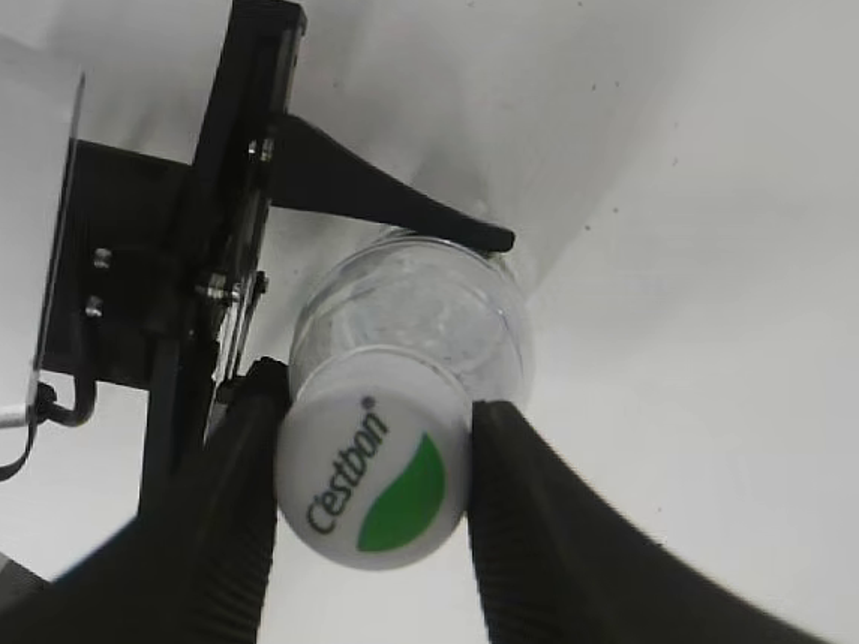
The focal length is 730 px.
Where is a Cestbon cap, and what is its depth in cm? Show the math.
Position in the image: (371, 477)
Edge pixels: (371, 568), (375, 348)
Size in the image = √((375 - 371)² + (568 - 348)²) = 220 px
Real size ≈ 3.4 cm
Distance = focal length × real size / size in the image = 730 × 3.4 / 220 = 11.3 cm
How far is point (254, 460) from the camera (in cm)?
10.0
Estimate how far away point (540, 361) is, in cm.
28.2
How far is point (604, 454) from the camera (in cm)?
28.5
